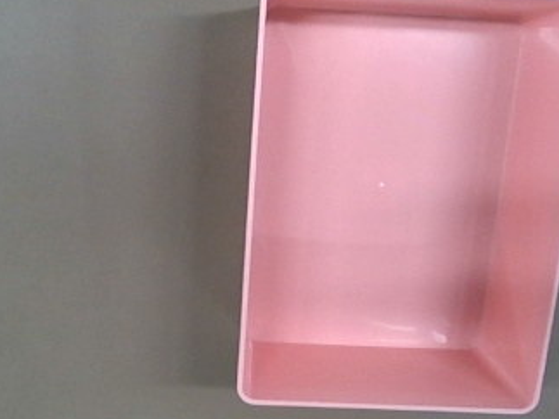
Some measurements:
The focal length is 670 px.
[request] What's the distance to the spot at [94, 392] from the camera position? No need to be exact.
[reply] 62 centimetres
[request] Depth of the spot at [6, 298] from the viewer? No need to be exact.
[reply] 59 centimetres
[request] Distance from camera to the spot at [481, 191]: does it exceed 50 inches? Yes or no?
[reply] No
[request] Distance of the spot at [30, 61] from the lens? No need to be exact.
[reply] 55 centimetres
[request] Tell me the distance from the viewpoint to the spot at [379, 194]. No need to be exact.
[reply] 60 centimetres
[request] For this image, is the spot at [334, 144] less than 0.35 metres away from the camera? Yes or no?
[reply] No
